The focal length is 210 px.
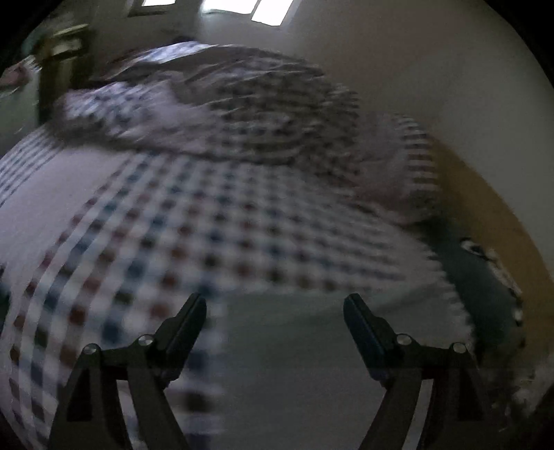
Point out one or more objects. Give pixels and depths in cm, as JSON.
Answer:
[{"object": "rumpled checked quilt", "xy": [242, 104], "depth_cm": 55.0}, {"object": "pale grey-green garment", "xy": [312, 346], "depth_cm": 24.7}, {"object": "checked bed sheet", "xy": [173, 235], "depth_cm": 30.0}]

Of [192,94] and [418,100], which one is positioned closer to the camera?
[192,94]

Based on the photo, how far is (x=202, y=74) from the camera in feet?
1.71

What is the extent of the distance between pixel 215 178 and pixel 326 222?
0.27m

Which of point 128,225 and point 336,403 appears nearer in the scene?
point 336,403

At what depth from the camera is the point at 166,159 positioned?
42.2cm

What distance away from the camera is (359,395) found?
0.21 meters

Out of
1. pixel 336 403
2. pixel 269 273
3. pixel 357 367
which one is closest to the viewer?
pixel 336 403

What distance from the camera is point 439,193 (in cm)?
64.2

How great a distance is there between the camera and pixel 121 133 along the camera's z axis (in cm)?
38.6

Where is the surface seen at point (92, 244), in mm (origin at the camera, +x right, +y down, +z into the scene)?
(-255, 5, 222)

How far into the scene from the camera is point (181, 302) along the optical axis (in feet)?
0.77

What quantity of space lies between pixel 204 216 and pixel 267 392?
11.11 inches

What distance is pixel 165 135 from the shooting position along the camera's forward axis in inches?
17.09

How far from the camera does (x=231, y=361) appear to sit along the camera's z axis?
0.20 meters

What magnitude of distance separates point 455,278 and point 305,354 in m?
0.70

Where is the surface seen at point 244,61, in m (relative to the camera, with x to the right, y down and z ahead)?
(-0.106, -0.640, 0.560)

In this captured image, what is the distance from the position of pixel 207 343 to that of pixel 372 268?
373mm
